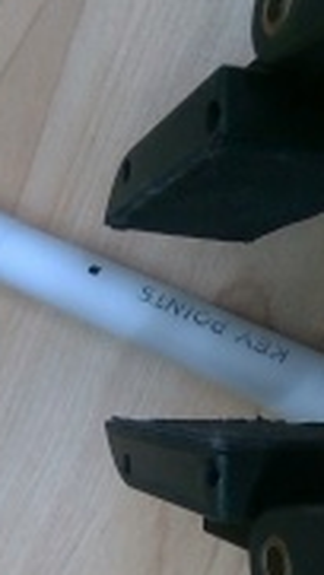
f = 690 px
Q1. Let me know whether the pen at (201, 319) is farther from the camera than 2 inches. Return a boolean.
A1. true

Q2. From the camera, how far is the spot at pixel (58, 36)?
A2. 5.7 inches

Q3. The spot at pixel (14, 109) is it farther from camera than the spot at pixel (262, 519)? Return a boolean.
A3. true

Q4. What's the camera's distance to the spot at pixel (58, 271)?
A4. 5.1 inches

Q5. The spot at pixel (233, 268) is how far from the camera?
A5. 5.1 inches

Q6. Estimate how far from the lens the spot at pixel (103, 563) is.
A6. 5.2 inches

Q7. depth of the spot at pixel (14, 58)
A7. 5.8 inches

